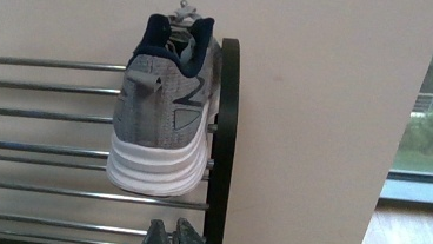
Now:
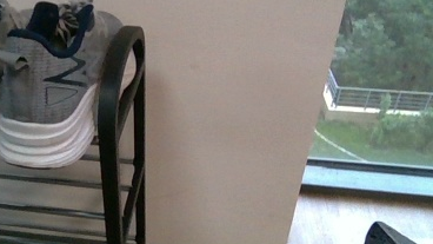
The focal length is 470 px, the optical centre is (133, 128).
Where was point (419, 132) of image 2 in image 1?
[422, 134]
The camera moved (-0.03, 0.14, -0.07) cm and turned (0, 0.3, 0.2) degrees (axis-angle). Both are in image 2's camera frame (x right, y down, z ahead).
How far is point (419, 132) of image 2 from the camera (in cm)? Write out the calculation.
Match in image 1: (422, 134)
Lens distortion: small
With the camera's turn undone = (422, 134) rotated by (0, -0.3, -0.2) degrees = (419, 133)
Shift in y = 133 - 132 = 1 px, too small to triangulate
Estimated depth ≈ 109.7 cm
